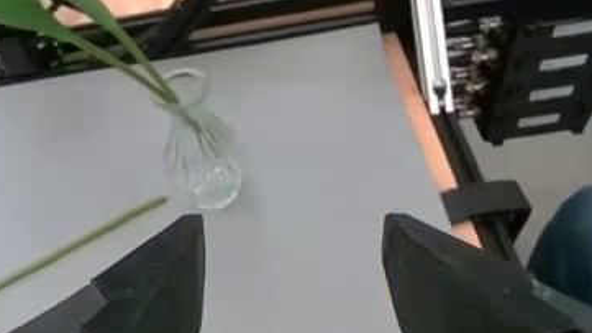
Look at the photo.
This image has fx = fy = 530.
[request] Find the real distance, not the image one, between the spot at column 141, row 125 and the spot at column 366, row 166. (in mm) Roughly is fine. Spell it out.
[reply] two hundred one millimetres
[request] Identify whichever of the spot at column 517, row 305 and the spot at column 141, row 125 lies farther from the camera.
[reply] the spot at column 141, row 125
[request] need distance the spot at column 359, row 84 to the spot at column 41, row 100
(in mm) Roughly is fine. Spell it out.
[reply] three hundred five millimetres
[request] Which is closer to the camera if you compare the spot at column 220, row 182 and the spot at column 359, row 84?
[reply] the spot at column 220, row 182
[request] Is the gap between the camera and the spot at column 41, row 100 smaller than 1000 millimetres? (yes/no)
[reply] yes
[request] camera to the spot at column 366, row 166 distance pls
(in mm) Roughly is fine. Spell it out.
[reply] four hundred eighteen millimetres
[request] Can you tell how far the spot at column 217, row 220 is from the camera, in mm? Roughly is fine. Spell it out.
[reply] three hundred ninety-nine millimetres
